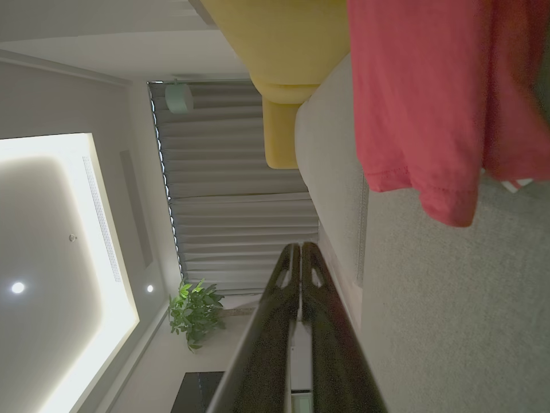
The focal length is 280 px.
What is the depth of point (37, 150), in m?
2.292
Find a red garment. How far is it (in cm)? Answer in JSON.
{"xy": [447, 55], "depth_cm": 12.1}
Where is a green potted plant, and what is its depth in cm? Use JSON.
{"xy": [195, 307], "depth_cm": 336.6}
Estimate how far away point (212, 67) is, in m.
2.512
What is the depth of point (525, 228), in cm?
13.2
